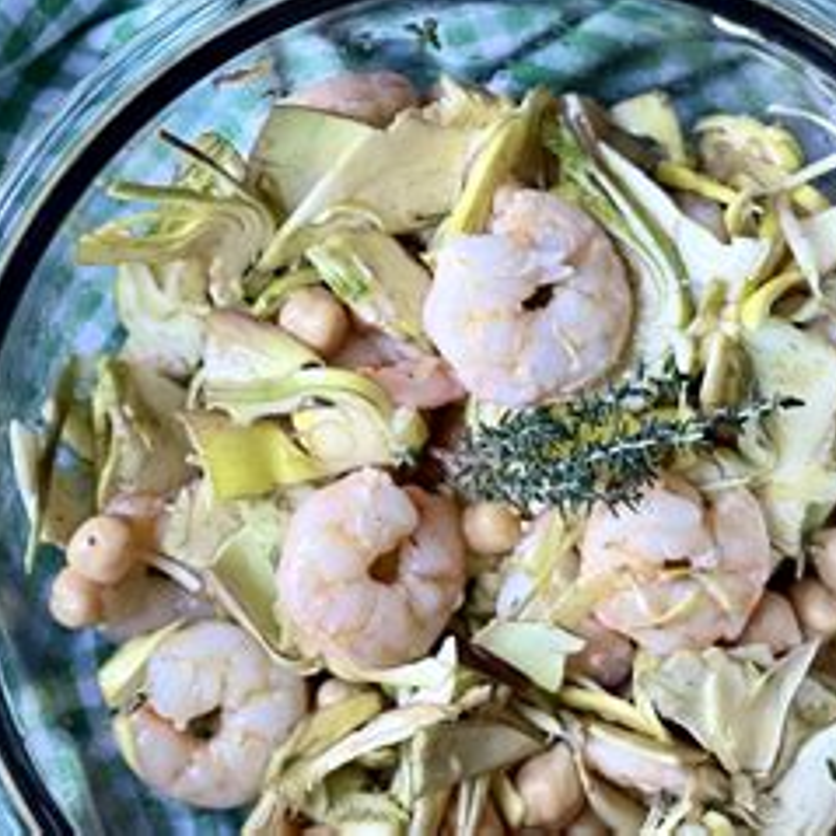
Along the camera's viewing axis, pixel 239,397 is 694mm out.
Relative to the camera, the cooked shrimp at 529,302 sits at a depth of 673mm.
Measured from the camera, the thyme sprig at 592,445 is 665mm away.
Measured from the camera, the artichoke leaf at 383,183 is 695mm away.
